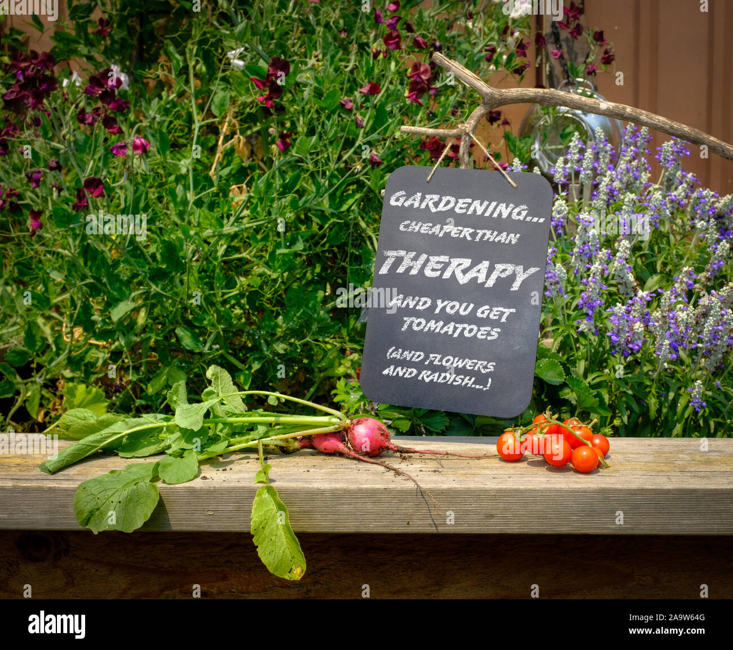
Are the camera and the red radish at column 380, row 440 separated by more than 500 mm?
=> Yes.
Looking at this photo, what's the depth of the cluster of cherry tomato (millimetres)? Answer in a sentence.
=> The depth is 777 mm.
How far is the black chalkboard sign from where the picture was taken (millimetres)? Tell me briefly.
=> Estimated at 866 mm.
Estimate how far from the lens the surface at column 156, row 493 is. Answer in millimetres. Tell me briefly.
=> Depth: 717 mm.
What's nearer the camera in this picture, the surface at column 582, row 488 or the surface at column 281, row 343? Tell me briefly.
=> Should be the surface at column 582, row 488.
